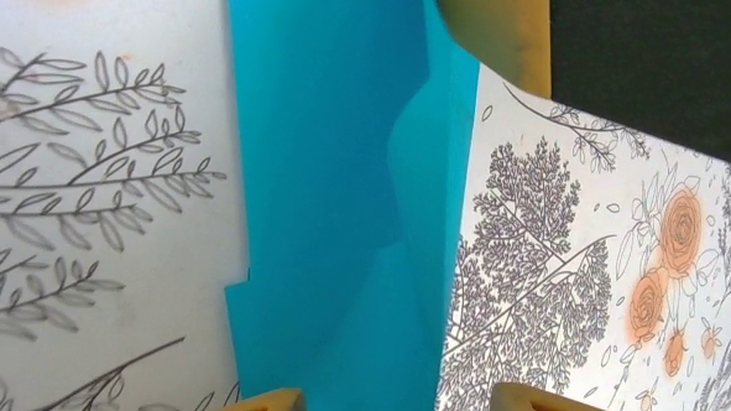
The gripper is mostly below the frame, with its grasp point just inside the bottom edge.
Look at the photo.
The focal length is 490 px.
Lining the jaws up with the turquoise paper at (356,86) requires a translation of 0.009 m left and 0.054 m up.
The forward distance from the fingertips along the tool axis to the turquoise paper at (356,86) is 0.043 m.
